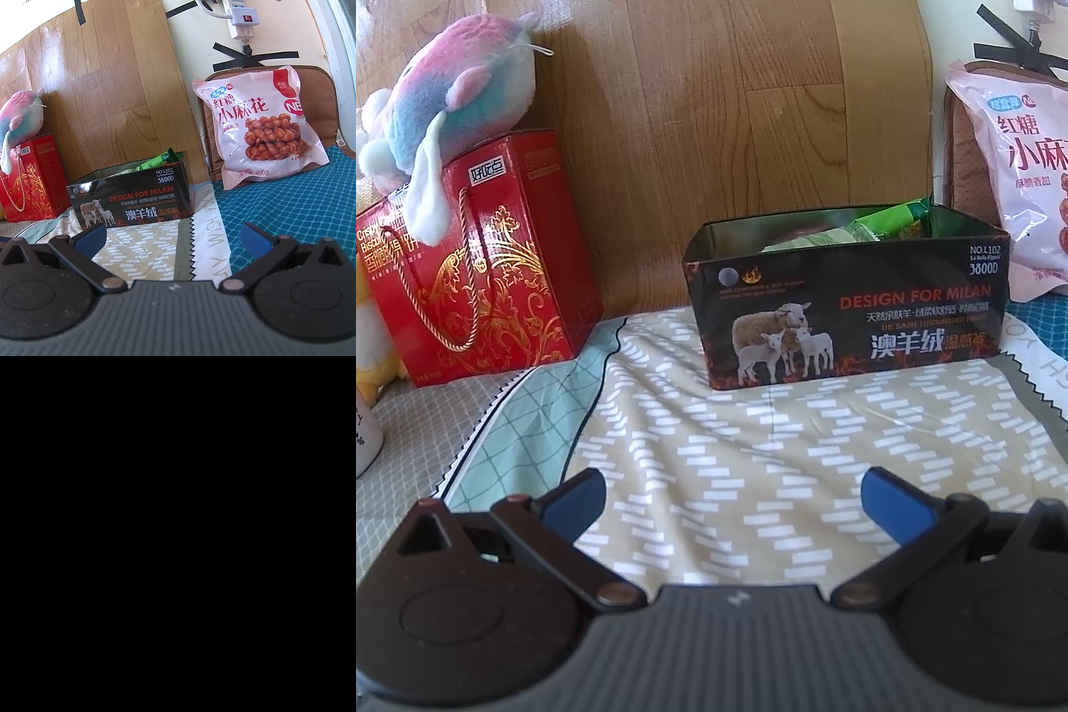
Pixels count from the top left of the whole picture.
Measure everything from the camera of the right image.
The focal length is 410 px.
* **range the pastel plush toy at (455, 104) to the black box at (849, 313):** 29.3 cm
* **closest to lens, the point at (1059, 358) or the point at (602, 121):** the point at (1059, 358)
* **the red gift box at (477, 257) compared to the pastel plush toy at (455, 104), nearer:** the pastel plush toy
